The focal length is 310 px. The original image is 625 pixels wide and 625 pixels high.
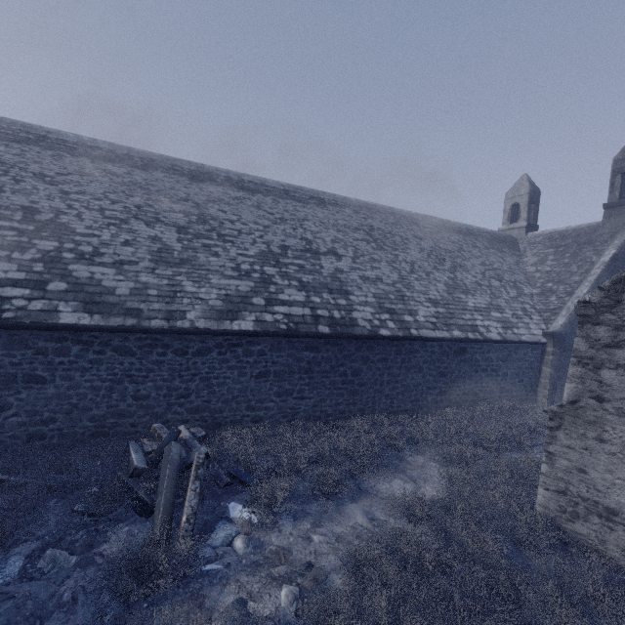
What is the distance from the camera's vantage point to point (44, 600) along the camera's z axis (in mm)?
3623

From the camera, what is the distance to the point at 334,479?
21.5 feet

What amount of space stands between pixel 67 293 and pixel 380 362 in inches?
321

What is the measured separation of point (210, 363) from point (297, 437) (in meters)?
2.78

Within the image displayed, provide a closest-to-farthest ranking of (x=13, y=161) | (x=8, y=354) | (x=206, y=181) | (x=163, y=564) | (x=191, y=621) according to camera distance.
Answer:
(x=191, y=621), (x=163, y=564), (x=8, y=354), (x=13, y=161), (x=206, y=181)

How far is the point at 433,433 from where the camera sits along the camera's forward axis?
889 centimetres

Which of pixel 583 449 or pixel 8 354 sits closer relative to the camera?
pixel 583 449

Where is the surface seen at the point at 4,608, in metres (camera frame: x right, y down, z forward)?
(-3.41, 3.28, 3.46)

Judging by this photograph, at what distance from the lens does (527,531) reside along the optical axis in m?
5.05

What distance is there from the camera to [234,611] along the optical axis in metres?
3.65

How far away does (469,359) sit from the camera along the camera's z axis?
1108 cm

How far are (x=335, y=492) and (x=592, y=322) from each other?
5405mm

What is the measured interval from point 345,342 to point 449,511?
4.64m

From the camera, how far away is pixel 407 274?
12.4 metres

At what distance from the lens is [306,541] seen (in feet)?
15.8

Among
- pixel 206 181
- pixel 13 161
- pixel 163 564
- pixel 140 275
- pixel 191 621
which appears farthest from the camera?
pixel 206 181

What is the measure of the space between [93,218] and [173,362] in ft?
16.7

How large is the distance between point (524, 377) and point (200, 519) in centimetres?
1255

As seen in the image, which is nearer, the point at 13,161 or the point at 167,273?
the point at 167,273

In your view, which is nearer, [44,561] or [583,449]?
[44,561]

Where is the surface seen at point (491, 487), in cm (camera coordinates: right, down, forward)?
(340, 333, 593)

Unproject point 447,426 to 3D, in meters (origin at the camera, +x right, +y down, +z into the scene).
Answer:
(4.05, 3.41, 9.37)

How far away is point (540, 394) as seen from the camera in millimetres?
12586
